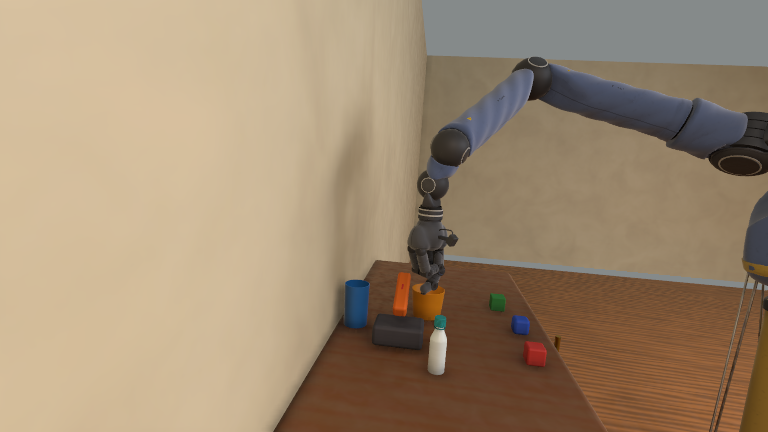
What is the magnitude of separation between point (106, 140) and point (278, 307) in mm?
427

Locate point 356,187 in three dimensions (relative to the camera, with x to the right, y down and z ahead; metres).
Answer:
(-0.086, -0.090, 1.243)

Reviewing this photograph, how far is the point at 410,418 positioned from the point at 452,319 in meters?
0.50

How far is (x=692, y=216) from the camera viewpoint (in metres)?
5.15

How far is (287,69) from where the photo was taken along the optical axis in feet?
2.03

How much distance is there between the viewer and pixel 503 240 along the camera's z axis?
5.51 meters

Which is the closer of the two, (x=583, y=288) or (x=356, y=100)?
(x=356, y=100)

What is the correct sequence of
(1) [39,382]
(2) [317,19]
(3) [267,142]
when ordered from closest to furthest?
(1) [39,382], (3) [267,142], (2) [317,19]

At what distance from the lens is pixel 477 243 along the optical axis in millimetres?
5566

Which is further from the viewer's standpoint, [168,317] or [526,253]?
[526,253]

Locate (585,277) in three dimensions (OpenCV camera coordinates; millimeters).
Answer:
(2517, 768, 4939)

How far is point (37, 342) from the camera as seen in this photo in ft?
0.83

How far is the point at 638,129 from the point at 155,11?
3.787 feet

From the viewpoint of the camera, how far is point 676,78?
16.207 feet

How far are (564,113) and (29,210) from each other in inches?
225.19

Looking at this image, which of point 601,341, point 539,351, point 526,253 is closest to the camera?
point 539,351

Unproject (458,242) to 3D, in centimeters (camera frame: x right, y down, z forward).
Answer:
(105.5, 37.5, 559.9)

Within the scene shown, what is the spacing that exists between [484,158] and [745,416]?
14.586 feet

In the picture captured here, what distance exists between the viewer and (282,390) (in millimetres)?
717

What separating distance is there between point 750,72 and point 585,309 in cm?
379.5

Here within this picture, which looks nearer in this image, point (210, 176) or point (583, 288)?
point (210, 176)

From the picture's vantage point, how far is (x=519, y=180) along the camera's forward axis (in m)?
5.37

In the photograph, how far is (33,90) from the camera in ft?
0.78
